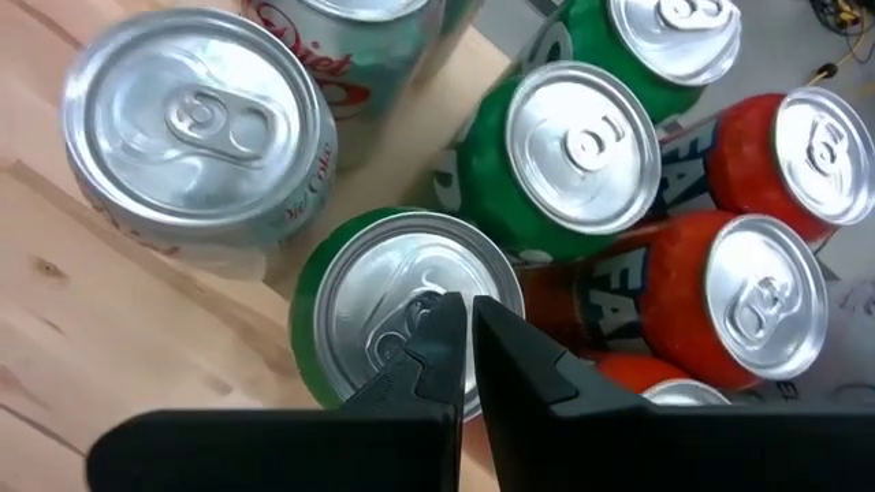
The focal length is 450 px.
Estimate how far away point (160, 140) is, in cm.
10.1
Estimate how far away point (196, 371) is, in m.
0.329
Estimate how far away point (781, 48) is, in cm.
184.8
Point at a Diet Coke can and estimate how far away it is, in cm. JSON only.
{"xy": [360, 41], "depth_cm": 12.6}
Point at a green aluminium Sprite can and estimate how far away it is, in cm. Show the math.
Position in the image: (548, 172)
Edge pixels: (480, 106), (633, 222)
Span in the image = √((633 − 480)² + (222 − 106)²) = 192 px
True span ≈ 5.9 cm
Distance = focal length × true span / span in the image = 450 × 5.9 / 192 = 13.8 cm
